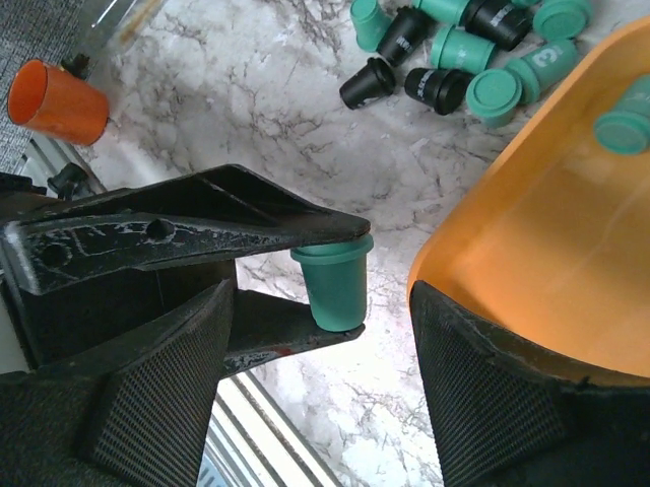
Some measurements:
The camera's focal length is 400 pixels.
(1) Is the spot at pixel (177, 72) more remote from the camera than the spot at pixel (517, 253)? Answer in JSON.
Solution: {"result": true}
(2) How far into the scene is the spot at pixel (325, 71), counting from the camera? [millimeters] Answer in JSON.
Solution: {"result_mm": 392}
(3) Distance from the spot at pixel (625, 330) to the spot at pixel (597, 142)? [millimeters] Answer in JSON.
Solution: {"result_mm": 129}
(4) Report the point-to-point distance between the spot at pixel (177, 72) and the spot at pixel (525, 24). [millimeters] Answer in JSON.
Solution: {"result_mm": 392}
